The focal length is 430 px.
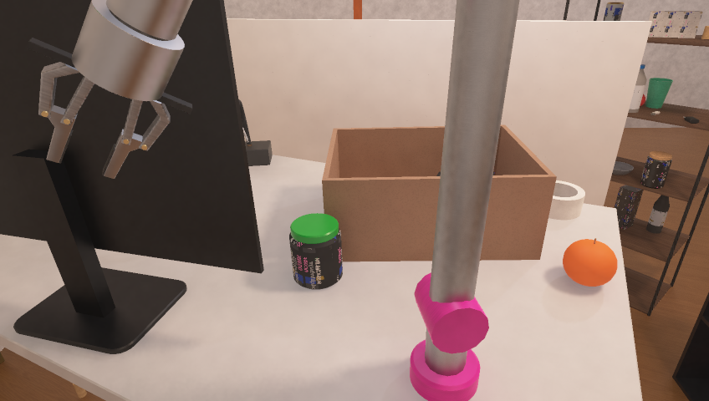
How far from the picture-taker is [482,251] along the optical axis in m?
0.799

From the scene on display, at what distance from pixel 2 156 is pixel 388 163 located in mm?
721

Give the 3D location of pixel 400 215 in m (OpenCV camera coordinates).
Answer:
(0.082, 0.028, 0.770)

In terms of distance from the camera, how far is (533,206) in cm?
75.6

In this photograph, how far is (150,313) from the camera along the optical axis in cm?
68.6

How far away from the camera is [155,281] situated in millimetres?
763

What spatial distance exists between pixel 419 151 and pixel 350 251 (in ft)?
1.119

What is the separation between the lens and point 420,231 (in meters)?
0.784

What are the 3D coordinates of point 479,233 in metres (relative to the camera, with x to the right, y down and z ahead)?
(0.130, 0.034, 0.445)

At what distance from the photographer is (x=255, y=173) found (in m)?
1.217

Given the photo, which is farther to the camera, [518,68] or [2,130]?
[518,68]

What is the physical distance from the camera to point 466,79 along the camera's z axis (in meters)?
0.375

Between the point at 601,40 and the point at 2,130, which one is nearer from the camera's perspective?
the point at 2,130

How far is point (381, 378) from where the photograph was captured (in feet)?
1.880

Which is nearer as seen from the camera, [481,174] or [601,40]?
[481,174]

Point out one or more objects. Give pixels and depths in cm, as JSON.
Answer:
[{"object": "jar", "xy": [316, 251], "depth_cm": 70.2}, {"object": "monitor", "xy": [150, 192], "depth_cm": 57.2}]

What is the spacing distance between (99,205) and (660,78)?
215.1 centimetres

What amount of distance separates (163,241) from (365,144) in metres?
0.540
